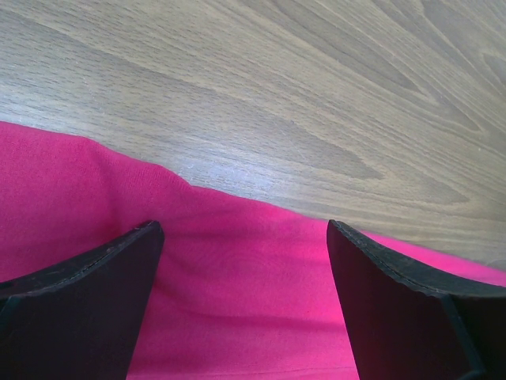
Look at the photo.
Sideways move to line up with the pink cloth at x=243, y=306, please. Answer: 0.1 centimetres to the left
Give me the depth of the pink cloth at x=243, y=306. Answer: 17.4 centimetres
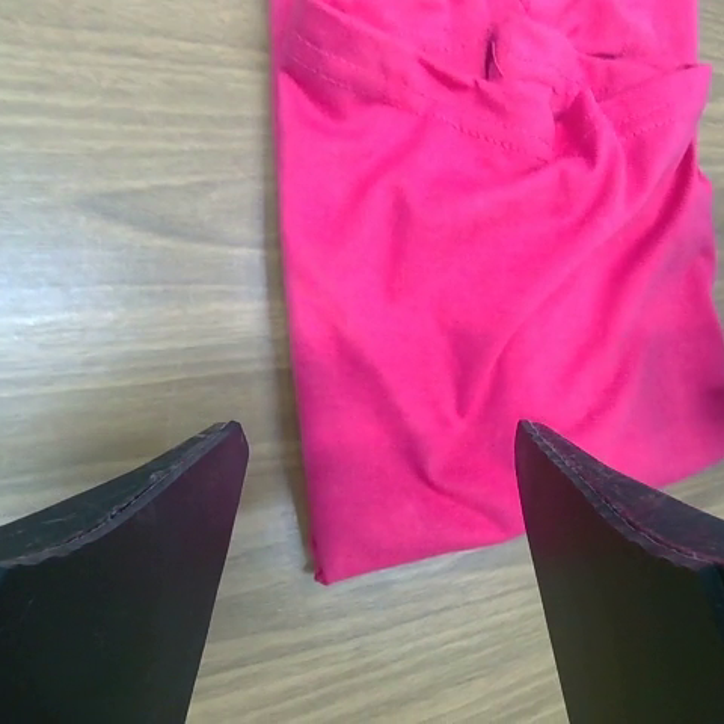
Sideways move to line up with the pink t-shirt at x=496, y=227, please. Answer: 4.2 centimetres to the right
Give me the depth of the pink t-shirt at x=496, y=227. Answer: 22.3 centimetres
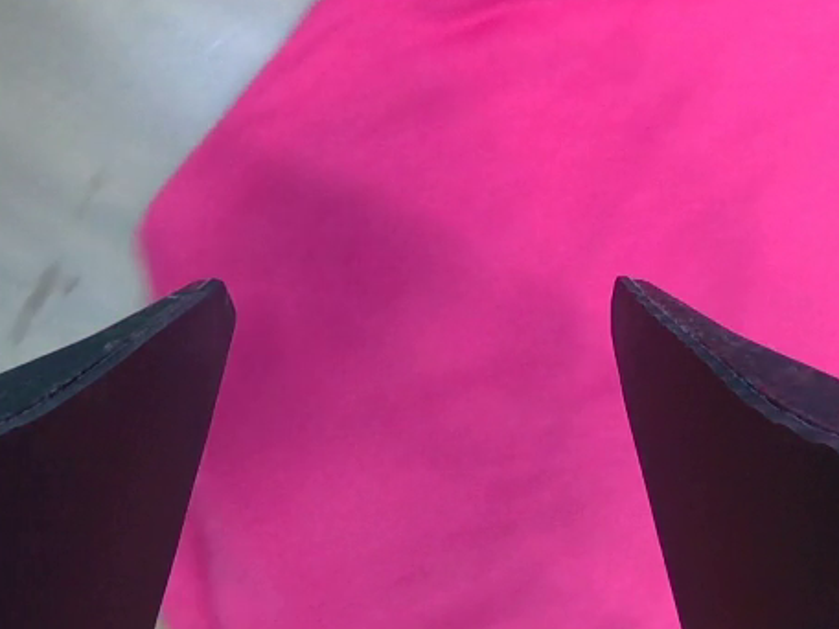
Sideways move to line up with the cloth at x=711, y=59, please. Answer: 8.7 centimetres to the right
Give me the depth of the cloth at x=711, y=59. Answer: 22.2 centimetres
